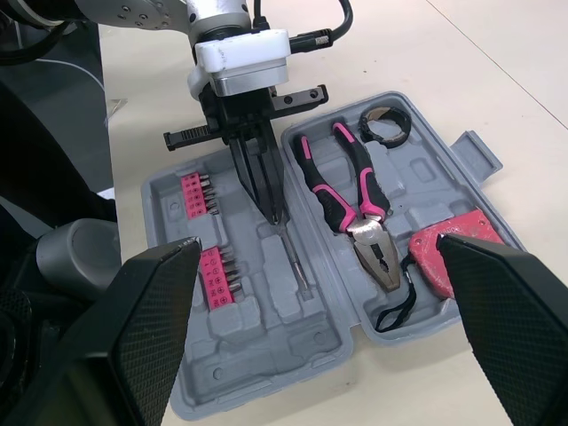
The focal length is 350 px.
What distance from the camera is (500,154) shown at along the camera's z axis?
0.289 meters

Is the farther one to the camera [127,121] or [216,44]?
[127,121]

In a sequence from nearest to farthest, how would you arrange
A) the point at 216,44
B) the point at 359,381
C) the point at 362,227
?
the point at 216,44 → the point at 359,381 → the point at 362,227

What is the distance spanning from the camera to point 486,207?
0.810 ft

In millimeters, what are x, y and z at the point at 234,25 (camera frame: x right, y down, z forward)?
(-32, -119, 219)

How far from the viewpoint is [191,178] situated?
0.301 meters

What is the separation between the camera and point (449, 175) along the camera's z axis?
0.884 ft

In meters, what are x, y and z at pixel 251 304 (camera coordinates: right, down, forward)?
(-0.023, 0.061, 0.238)

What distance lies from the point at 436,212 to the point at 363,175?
0.197ft

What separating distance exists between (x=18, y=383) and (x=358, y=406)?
0.248 m

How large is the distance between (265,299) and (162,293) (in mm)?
177

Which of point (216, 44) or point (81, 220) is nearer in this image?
point (216, 44)

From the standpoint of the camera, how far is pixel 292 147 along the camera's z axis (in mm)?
312

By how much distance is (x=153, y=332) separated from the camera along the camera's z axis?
68 millimetres

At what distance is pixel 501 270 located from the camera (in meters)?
0.071

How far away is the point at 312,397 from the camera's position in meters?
0.216

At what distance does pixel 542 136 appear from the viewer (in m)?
0.294

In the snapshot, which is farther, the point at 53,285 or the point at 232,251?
the point at 53,285

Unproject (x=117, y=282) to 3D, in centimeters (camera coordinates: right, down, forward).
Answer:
(-3.2, 1.3, 6.7)

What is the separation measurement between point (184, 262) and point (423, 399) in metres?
0.189

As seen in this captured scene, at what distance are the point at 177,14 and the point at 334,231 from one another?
191mm

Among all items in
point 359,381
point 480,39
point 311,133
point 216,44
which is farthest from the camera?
point 480,39

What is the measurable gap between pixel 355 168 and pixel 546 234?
5.68 inches
